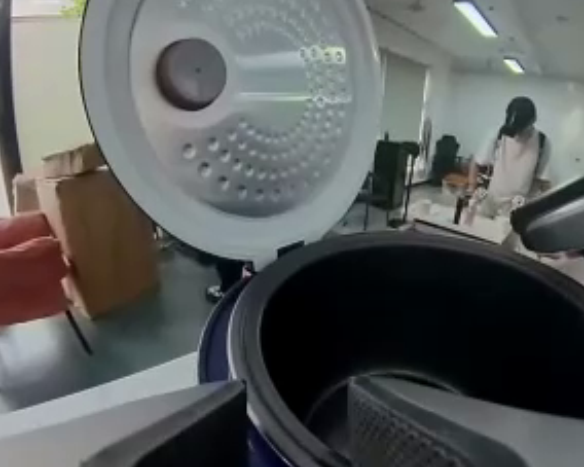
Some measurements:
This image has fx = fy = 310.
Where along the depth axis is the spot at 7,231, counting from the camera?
126.7cm
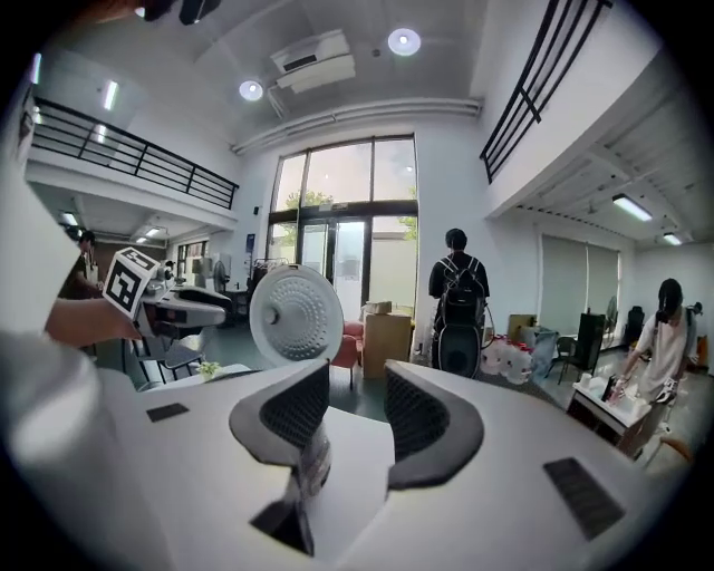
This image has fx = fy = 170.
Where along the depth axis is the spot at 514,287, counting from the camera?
222.4cm
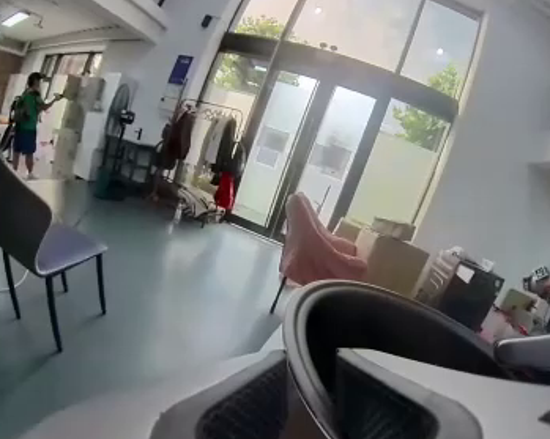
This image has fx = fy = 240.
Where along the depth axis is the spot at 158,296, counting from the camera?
138.6cm
